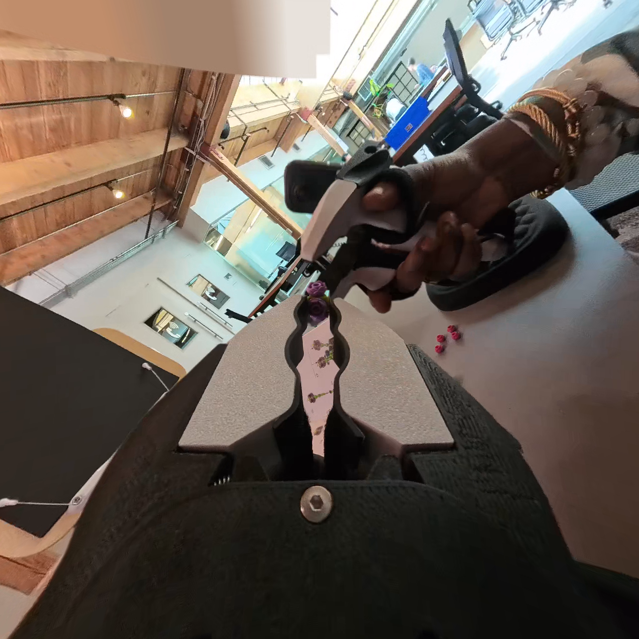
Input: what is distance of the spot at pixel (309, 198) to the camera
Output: 249 millimetres
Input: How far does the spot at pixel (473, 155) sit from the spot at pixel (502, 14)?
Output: 6280 millimetres
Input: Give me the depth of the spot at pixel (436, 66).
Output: 4389 millimetres
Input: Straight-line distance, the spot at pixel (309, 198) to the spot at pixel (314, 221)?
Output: 131 millimetres
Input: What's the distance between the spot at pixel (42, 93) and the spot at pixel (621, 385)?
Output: 4181 millimetres
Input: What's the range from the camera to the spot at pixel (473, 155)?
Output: 187 millimetres
